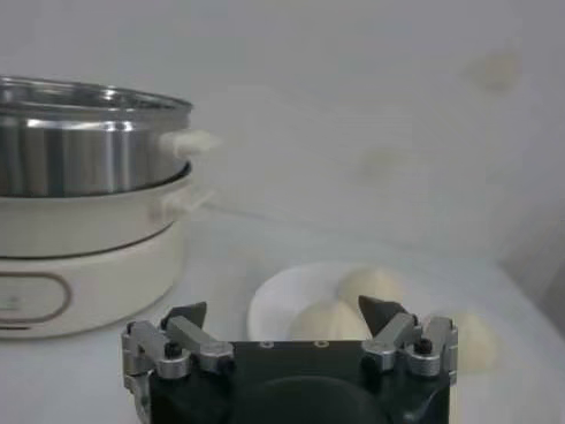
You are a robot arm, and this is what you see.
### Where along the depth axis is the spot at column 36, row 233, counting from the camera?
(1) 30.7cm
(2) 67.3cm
(1) 30.7cm

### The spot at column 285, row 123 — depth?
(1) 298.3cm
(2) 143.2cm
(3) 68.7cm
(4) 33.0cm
(3) 68.7cm

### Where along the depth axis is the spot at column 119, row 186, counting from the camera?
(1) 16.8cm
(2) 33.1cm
(2) 33.1cm

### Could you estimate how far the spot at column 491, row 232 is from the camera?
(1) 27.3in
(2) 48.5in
(1) 27.3in

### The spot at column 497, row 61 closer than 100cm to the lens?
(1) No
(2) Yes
(2) Yes

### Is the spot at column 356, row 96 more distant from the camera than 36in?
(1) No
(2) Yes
(1) No

